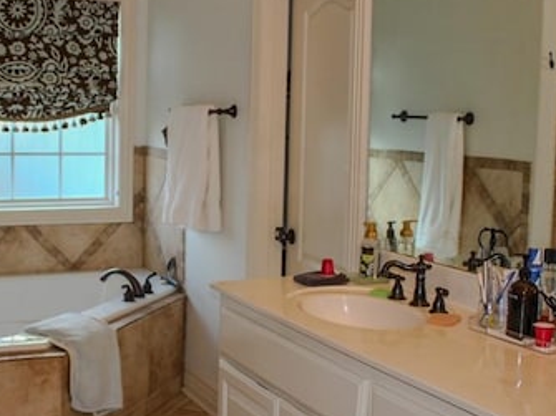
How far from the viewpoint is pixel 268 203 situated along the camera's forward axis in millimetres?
3382

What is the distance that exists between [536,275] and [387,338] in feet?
1.23

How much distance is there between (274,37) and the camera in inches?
130

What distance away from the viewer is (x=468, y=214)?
7.84 ft

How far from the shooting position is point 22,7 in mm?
4302

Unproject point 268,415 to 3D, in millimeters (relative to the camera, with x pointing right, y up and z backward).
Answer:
(-28, -550, -2284)

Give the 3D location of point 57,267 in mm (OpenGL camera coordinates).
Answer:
(-1186, -322, -4508)

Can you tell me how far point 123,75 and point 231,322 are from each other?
96.4 inches

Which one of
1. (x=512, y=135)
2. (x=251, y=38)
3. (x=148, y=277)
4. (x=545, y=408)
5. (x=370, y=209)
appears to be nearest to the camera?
(x=545, y=408)

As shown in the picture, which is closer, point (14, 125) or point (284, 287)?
point (284, 287)

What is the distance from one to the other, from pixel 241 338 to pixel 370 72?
3.06 feet

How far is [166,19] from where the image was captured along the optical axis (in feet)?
14.1

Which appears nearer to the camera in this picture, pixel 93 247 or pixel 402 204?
pixel 402 204

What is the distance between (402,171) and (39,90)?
8.12 feet

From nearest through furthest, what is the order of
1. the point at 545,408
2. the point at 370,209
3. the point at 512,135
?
the point at 545,408, the point at 512,135, the point at 370,209

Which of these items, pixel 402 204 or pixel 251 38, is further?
pixel 251 38

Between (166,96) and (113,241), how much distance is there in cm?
88

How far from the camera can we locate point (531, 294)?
1994 millimetres

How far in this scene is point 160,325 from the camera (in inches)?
152

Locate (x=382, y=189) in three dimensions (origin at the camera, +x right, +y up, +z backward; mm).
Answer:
(322, 58, -2690)

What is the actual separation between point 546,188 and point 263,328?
0.81m

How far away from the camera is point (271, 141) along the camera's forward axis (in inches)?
132

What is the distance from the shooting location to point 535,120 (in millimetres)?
2166
